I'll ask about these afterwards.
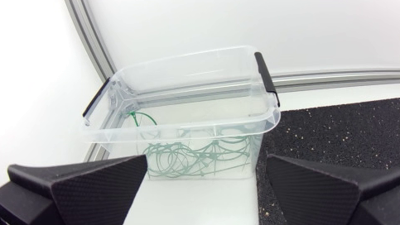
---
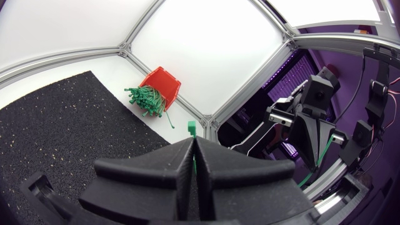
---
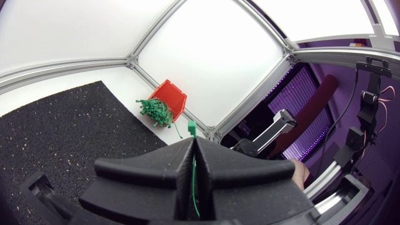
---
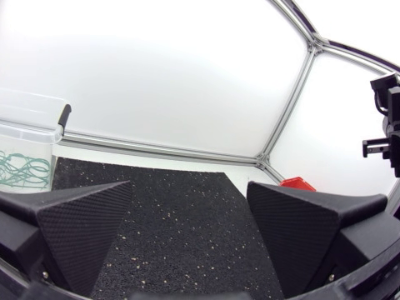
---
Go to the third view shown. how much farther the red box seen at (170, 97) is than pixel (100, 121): 402mm
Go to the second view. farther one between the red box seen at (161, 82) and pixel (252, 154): Pixel (252, 154)
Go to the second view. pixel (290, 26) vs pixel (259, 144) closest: Pixel (290, 26)
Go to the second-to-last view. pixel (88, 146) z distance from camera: 262mm
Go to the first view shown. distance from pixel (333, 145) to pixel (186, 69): 329mm
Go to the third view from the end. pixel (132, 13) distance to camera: 587mm
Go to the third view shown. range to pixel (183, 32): 765mm
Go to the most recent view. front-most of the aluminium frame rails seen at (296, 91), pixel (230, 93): Pixel (230, 93)
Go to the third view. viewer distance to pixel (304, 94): 2281mm
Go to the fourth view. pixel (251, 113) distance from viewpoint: 851mm
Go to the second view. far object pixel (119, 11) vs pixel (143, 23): Pixel (143, 23)
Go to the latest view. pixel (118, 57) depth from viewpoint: 472mm
